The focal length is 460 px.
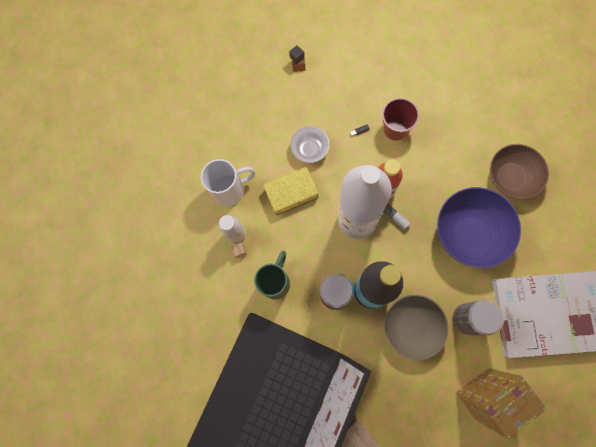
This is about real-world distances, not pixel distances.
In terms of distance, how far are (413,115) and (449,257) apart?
1.067 feet

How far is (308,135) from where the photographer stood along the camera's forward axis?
1.082m

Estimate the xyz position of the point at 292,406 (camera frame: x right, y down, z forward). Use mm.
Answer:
(-10, 373, 948)

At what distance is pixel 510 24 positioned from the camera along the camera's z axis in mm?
1128

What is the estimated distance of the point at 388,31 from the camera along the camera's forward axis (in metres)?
1.142

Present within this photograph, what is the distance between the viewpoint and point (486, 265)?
37.14 inches

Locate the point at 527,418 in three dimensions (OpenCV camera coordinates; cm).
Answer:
(38.7, 32.9, 77.1)

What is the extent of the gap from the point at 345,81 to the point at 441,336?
0.627 metres

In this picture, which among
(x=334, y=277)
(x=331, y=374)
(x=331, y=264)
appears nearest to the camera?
(x=334, y=277)

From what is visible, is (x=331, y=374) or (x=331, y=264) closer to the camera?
(x=331, y=374)

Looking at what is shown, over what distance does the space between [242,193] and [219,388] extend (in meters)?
0.420

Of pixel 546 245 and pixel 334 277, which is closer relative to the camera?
pixel 334 277

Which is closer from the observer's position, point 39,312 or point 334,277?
point 334,277

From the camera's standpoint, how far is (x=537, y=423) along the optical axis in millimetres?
924

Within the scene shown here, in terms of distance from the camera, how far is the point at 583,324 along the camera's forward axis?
936 millimetres

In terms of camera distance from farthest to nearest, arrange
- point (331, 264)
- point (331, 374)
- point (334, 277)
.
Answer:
point (331, 264) > point (331, 374) > point (334, 277)

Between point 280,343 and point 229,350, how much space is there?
0.366 ft

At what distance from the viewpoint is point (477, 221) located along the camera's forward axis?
1.019 meters

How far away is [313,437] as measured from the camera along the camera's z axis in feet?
2.920

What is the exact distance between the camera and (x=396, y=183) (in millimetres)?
934

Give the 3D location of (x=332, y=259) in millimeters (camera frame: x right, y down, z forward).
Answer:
(77, 79, 1023)

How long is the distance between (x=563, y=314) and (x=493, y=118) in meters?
0.462

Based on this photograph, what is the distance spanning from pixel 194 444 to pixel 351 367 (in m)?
0.366
